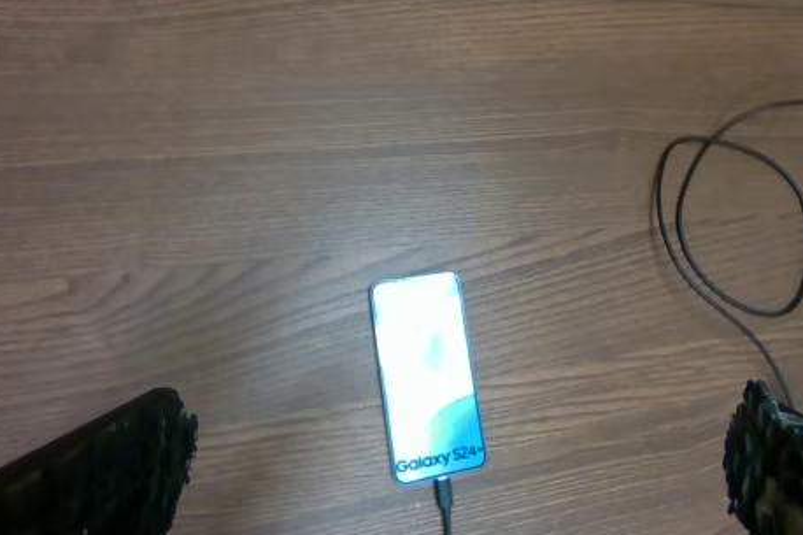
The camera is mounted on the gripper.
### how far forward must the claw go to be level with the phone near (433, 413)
27.3 centimetres

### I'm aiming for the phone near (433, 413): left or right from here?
Left

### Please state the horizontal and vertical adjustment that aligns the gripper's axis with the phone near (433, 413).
Left by 2.7 centimetres; down by 27.0 centimetres

